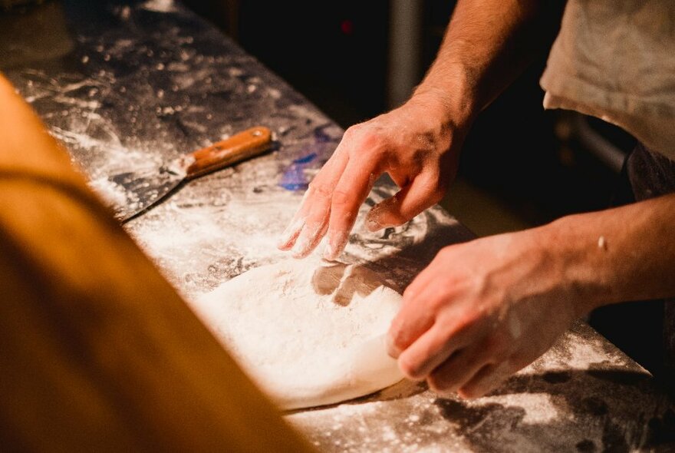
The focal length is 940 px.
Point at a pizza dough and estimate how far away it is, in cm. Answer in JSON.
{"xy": [307, 330], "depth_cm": 86.8}
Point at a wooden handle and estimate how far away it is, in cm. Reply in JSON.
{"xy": [228, 151], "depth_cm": 111.3}
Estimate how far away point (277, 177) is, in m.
1.109
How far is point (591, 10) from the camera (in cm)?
84.9
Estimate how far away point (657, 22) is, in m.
0.811
